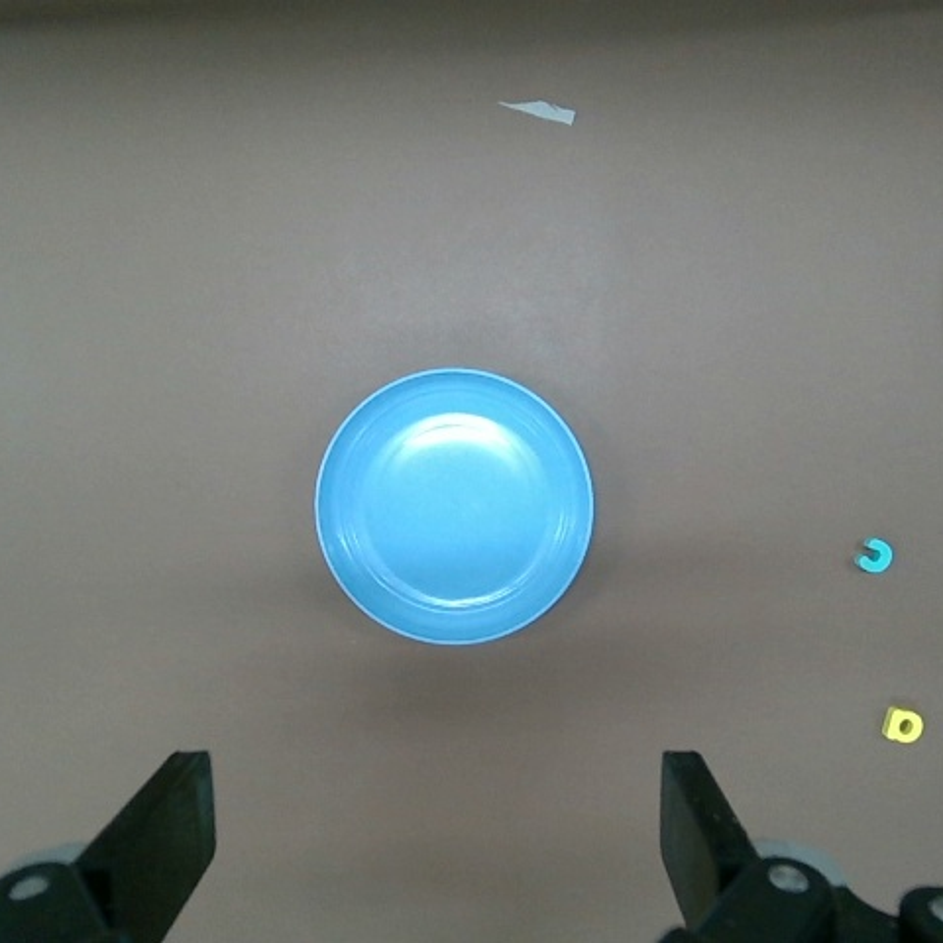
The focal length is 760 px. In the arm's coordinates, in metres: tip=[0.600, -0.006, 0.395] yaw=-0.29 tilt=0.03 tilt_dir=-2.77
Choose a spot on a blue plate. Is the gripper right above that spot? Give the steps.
Blue plate: pixel (452, 505)
Spot straight below the gripper: (487, 507)
Offset right in the picture ≈ -0.026 m
Offset up in the picture ≈ 0.002 m
Picture right, in the arm's axes = (cos(yaw), sin(yaw)) = (cos(-0.29), sin(-0.29)) = (0.958, -0.286)
Picture up, in the arm's axes = (-sin(yaw), cos(yaw)) = (0.286, 0.958)
Move = offset right × picture right + offset up × picture up = -0.026 × (0.958, -0.286) + 0.002 × (0.286, 0.958) = (-0.024, 0.009) m
New position = tip + move = (0.600, -0.006) + (-0.024, 0.009) = (0.576, 0.003) m
Length of the move = √((-0.024)² + 0.009²) = 0.026 m
Lined up (within 0.02 m)? 0.026 ≥ 0.02, so no
